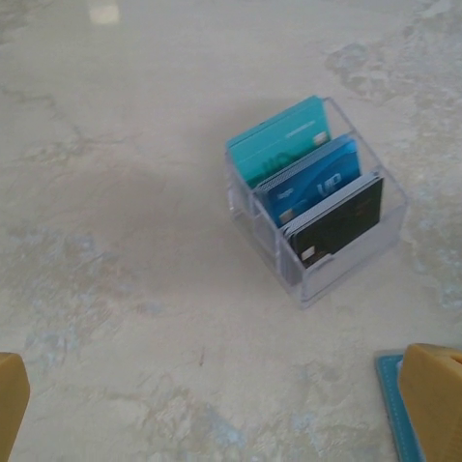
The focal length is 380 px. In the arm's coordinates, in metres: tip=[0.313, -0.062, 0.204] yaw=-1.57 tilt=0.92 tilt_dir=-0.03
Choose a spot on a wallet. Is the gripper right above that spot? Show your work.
Wallet: at (389, 386)
Going straight down, the gripper lands at: (197, 396)
Error right in the picture ~ 0.134 m
Error up in the picture ~ 0.008 m
Picture right, in the arm's axes = (cos(yaw), sin(yaw)) = (cos(-1.57), sin(-1.57)) = (0.001, -1.000)
Picture up, in the arm's axes = (-sin(yaw), cos(yaw)) = (1.000, 0.001)
Move = error right * picture right + error up * picture up = 0.134 * (0.001, -1.000) + 0.008 * (1.000, 0.001) = (0.008, -0.134) m
Goal = tip + move = (0.313, -0.062) + (0.008, -0.134) = (0.321, -0.196) m
Length of the move = sqrt(0.008**2 + (-0.134)**2) = 0.134 m
Lined up (within 0.02 m)? 0.134 >= 0.02, so no
